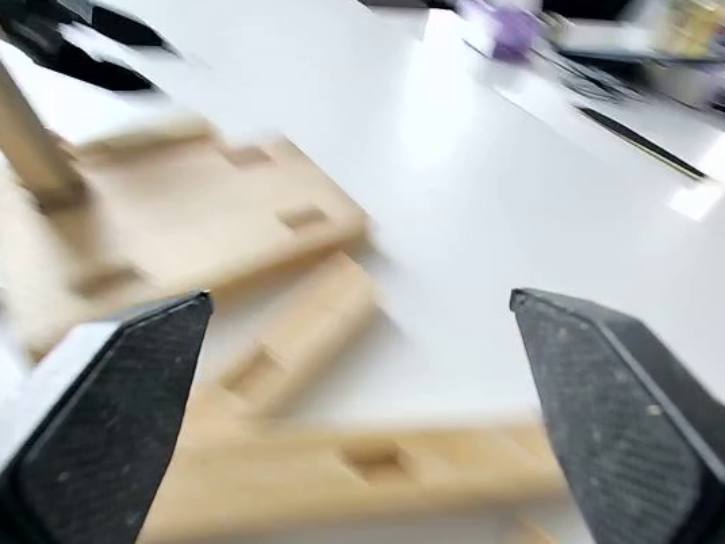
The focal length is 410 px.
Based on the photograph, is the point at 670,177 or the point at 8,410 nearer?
the point at 8,410

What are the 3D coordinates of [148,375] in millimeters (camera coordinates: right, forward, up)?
(-38, 74, -18)

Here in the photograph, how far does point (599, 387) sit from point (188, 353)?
0.262 feet

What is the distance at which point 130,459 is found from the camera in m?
0.068

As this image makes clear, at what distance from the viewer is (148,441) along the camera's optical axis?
73mm

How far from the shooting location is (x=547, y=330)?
8.2cm

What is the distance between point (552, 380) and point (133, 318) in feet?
0.260

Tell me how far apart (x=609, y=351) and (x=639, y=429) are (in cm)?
1.2

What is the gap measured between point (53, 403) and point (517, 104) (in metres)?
0.647

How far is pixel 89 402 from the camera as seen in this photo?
0.059 metres

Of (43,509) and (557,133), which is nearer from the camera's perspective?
(43,509)

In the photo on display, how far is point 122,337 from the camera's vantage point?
68 millimetres

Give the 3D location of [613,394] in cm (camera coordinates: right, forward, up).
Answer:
(3.9, 6.2, -1.9)

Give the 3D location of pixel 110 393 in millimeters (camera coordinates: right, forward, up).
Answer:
(-38, 64, -18)

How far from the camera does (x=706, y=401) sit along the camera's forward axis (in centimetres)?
5.4

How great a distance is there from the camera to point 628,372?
5.9cm

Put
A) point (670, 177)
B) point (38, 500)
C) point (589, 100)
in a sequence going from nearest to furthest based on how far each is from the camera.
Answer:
point (38, 500) < point (670, 177) < point (589, 100)

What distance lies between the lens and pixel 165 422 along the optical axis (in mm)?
80

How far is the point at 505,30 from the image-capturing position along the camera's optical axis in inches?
26.69

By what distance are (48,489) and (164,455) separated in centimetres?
3.0

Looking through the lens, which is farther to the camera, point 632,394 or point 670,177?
point 670,177

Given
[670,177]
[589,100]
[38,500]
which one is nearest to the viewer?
[38,500]

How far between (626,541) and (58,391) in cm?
8.4
